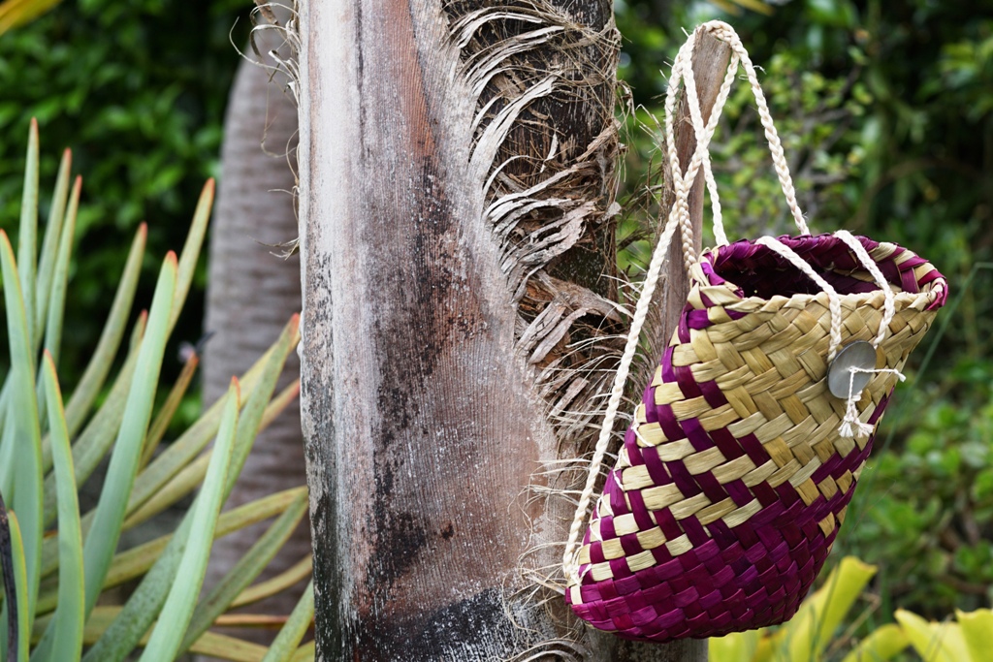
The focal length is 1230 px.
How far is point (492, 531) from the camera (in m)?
1.231
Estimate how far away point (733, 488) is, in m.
1.081
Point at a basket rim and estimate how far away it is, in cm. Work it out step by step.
Position in the image: (846, 299)
Edges: (691, 275), (947, 283)
Apparent size = √((947 − 691)² + (283 − 275)²) = 256 px
Actual size ≈ 22.6 cm
Depth = focal length × actual size ÷ apparent size = 1230 × 22.6 ÷ 256 = 108.6 cm
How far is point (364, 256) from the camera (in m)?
1.230
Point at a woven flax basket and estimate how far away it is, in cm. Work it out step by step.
Position in the image: (747, 414)
Edges: (667, 637), (752, 67)
Apparent size = √((752 − 667)² + (637 − 67)²) = 576 px
Actual size ≈ 51.3 cm
Depth = focal length × actual size ÷ apparent size = 1230 × 51.3 ÷ 576 = 109.5 cm
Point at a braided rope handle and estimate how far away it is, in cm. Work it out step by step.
Position in the image: (686, 236)
Edges: (578, 581), (741, 41)
Apparent size = √((741 − 578)² + (581 − 41)²) = 564 px
Actual size ≈ 53.5 cm
Depth = focal length × actual size ÷ apparent size = 1230 × 53.5 ÷ 564 = 116.7 cm
